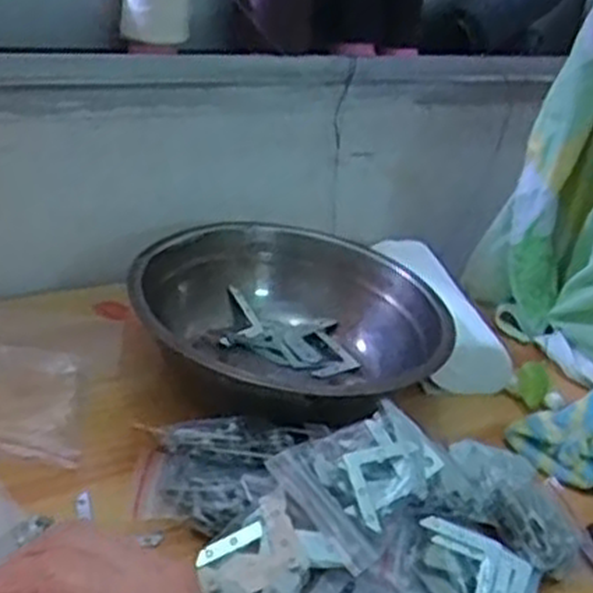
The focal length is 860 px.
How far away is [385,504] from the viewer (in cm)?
44.5

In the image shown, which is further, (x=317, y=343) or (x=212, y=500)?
(x=317, y=343)

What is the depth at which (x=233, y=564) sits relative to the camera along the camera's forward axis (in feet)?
1.414

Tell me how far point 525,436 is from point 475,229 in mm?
310

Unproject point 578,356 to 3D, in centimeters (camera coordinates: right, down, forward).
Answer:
(21.2, 4.5, 65.9)

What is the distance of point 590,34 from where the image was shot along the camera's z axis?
0.623m

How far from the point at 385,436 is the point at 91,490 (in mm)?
164

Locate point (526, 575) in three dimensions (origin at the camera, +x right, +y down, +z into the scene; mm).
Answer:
(118, 143, 450)

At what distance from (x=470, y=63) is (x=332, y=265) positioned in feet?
0.859

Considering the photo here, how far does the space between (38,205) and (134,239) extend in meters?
0.088

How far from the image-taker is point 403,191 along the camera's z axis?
32.13 inches

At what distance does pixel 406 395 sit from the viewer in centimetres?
62.2

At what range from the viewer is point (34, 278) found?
0.668m

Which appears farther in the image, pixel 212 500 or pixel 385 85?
pixel 385 85

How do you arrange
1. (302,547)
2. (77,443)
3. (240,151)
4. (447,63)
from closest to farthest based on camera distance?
(302,547) < (77,443) < (240,151) < (447,63)

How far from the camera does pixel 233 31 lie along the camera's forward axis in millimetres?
693

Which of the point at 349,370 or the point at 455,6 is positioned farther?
the point at 455,6

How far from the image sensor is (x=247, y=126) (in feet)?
2.262

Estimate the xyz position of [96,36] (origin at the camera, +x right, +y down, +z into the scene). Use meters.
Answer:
(-0.154, -0.200, 0.654)

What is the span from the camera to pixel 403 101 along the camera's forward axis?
0.779 meters

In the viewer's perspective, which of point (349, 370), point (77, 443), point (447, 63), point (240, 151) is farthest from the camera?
point (447, 63)

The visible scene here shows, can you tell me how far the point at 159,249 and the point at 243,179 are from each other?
5.55 inches

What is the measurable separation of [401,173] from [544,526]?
1.374 feet
